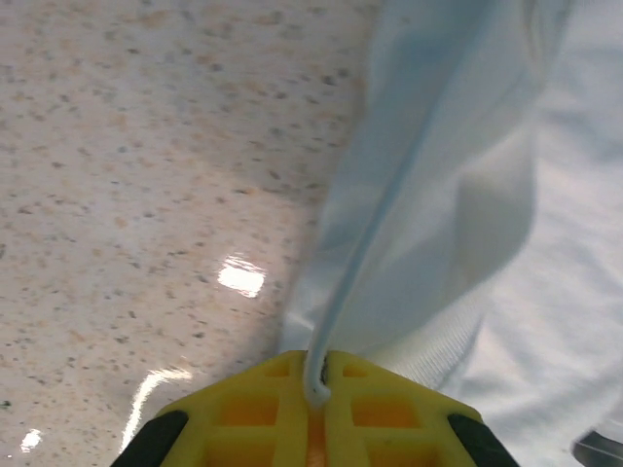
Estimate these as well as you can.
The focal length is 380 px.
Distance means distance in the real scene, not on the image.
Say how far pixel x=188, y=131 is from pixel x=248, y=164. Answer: 0.022 metres
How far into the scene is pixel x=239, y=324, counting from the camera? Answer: 0.144 metres
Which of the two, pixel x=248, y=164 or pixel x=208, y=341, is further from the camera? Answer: pixel x=208, y=341
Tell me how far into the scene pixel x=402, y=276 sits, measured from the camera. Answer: 0.121 metres
